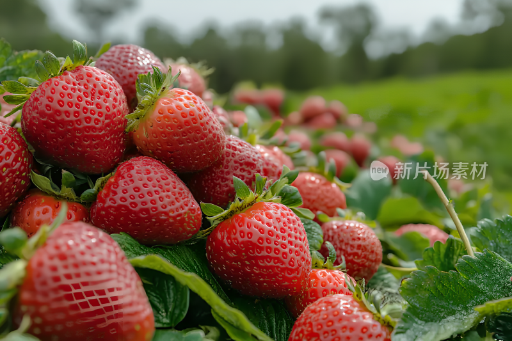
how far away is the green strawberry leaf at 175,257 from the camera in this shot around 19.3 cm
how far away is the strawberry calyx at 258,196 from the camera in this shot around 20.2 cm
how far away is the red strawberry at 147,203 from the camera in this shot around 18.6 cm
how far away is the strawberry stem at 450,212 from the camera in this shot around 22.0 cm
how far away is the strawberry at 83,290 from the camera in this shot around 15.2 cm
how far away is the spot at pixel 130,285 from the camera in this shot around 16.0 cm
